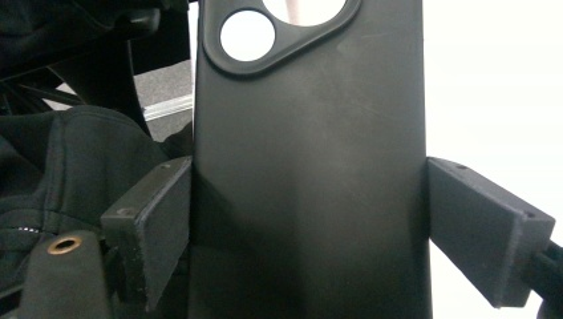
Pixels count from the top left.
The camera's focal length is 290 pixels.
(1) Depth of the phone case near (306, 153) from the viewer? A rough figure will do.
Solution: 82 millimeters, roughly.
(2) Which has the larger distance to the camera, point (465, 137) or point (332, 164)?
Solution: That's point (465, 137).
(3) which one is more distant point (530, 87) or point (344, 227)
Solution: Point (530, 87) is the more distant one.
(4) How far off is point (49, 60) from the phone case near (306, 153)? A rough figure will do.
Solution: Just about 384 millimeters.
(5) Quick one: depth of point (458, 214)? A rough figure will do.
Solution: I'd say 72 millimeters.
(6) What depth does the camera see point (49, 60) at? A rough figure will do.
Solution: 328 millimeters, roughly.
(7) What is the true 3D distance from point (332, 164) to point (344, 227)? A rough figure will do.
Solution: Just about 18 millimeters.
